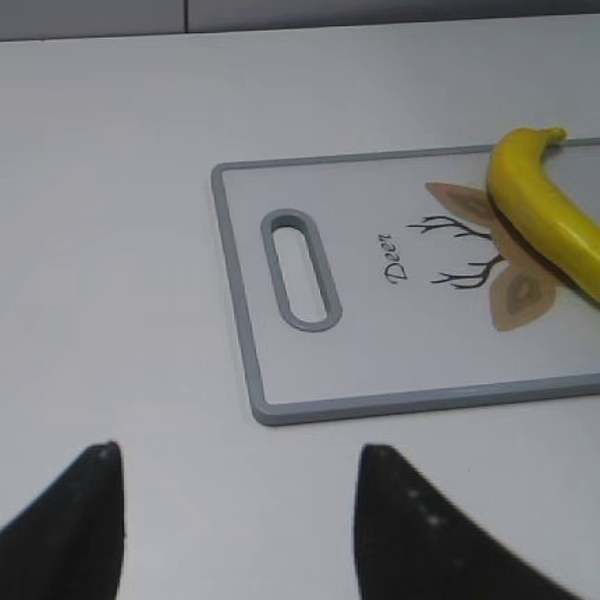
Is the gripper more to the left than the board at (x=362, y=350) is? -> yes
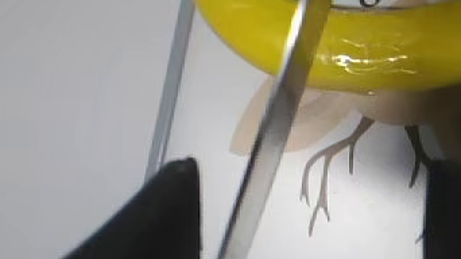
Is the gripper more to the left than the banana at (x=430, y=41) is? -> yes
